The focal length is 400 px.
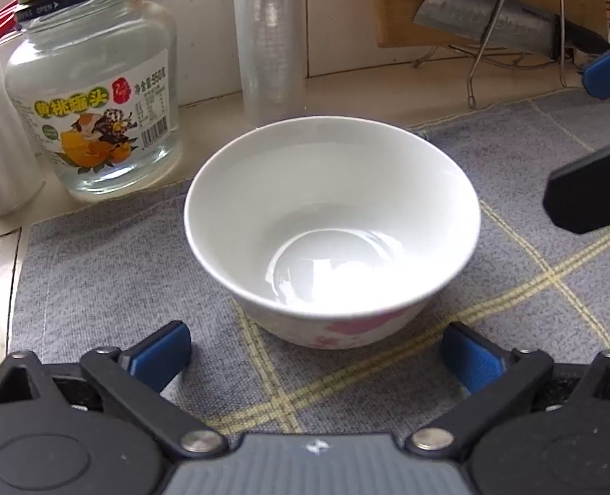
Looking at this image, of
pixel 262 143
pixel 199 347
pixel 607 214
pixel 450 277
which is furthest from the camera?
pixel 262 143

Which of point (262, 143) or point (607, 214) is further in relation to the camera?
point (262, 143)

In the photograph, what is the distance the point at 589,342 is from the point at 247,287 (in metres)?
0.159

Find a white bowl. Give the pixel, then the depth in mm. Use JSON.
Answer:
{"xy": [332, 225], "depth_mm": 192}

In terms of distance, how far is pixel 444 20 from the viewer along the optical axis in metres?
0.255

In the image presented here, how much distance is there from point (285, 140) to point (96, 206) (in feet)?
0.423

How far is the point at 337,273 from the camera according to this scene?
6.88 inches

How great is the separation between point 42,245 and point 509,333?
0.836 feet

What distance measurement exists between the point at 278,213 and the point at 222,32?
19.9cm

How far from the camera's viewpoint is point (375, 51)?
352mm

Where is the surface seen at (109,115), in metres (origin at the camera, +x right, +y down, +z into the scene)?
(-0.108, -0.071, 0.189)

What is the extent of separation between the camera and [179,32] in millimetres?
270

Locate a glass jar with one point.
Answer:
(94,120)

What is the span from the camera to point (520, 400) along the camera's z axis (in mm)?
71

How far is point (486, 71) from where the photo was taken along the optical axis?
1.164ft

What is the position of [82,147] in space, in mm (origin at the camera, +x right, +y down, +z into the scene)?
(-129, -56, 195)

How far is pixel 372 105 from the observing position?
0.302 metres

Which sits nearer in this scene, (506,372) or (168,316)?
(506,372)

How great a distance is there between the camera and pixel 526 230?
198mm

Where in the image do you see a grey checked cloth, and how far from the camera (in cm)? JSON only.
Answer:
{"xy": [587, 299], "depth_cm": 16.3}
